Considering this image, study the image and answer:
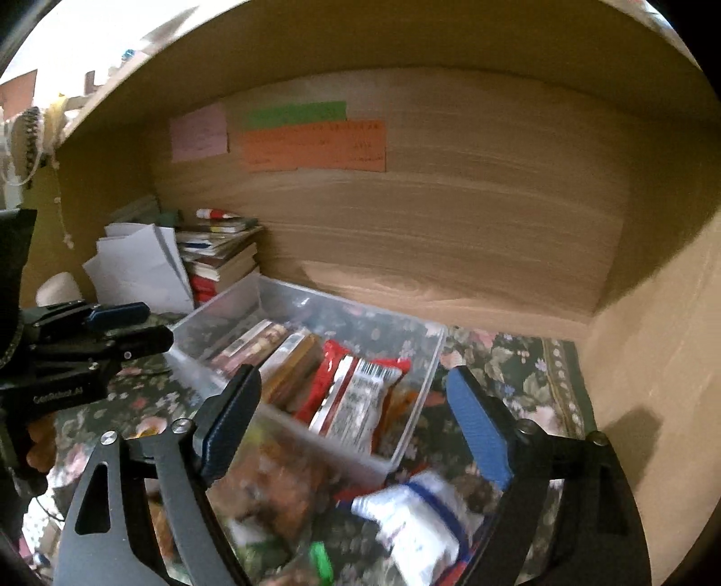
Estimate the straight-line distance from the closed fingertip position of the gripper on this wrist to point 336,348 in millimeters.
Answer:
143

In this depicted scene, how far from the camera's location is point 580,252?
256mm

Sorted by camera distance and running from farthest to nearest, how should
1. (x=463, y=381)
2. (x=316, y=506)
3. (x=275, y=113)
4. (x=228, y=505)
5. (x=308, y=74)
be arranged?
(x=275, y=113)
(x=308, y=74)
(x=316, y=506)
(x=228, y=505)
(x=463, y=381)

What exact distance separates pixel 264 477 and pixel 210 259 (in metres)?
0.275

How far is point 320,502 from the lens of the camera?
167 mm

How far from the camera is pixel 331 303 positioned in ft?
1.020

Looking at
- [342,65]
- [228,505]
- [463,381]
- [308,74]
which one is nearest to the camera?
[463,381]

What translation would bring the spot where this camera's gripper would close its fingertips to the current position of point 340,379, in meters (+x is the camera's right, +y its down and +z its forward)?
(-0.013, 0.033, 0.104)

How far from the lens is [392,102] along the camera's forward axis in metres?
0.250

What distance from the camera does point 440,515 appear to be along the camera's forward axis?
0.129 m

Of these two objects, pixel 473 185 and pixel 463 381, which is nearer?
pixel 463 381

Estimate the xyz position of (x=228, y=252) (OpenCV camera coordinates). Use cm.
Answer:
(-16.7, -6.1, 34.1)

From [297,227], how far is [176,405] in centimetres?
28.1

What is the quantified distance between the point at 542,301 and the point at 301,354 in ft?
1.017

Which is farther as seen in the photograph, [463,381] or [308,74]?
[308,74]

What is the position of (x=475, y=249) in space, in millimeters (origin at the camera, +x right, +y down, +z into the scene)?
(147, -60, 312)

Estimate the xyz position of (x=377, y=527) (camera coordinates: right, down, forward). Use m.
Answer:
(0.018, 0.175, 0.161)

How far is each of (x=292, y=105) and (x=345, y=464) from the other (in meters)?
0.383

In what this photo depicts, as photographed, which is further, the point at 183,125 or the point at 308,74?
the point at 183,125

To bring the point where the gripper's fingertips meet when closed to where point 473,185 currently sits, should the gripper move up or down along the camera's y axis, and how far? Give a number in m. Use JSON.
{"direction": "up", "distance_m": 0.163}

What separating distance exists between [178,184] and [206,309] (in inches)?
11.47

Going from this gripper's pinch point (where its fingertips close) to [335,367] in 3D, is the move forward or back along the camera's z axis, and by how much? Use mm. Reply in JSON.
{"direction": "forward", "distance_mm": 119}

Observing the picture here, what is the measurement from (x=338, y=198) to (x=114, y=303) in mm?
411

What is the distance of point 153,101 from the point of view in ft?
0.672

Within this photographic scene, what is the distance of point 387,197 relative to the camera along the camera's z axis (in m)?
0.316

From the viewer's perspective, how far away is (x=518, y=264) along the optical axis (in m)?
0.299

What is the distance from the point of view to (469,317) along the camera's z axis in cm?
35.8
